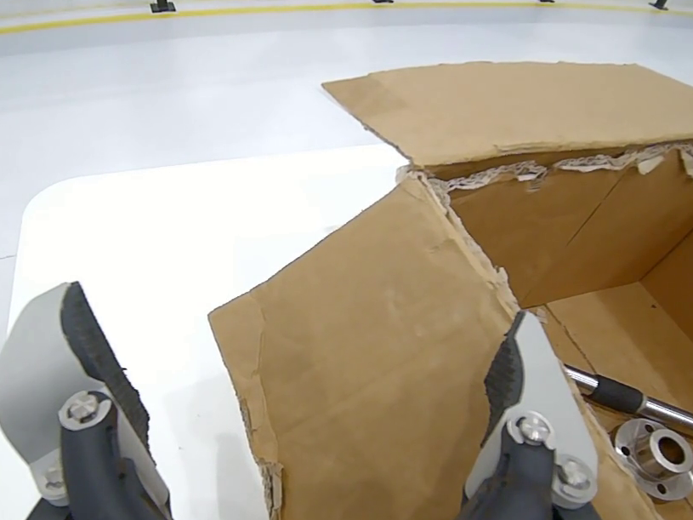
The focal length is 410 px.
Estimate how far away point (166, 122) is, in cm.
157.1
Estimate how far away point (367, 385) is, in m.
0.13
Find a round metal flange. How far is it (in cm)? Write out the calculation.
Position in the image: (658, 457)
Edges: (632, 419), (686, 497)
Apparent size = √((686 - 632)² + (497 - 419)²) = 95 px
Real size ≈ 5.7 cm
Depth = focal length · real size / apparent size = 410 · 5.7 / 95 = 24.6 cm
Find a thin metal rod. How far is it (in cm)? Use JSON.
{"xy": [661, 414], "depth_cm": 27.6}
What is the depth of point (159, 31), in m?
2.03
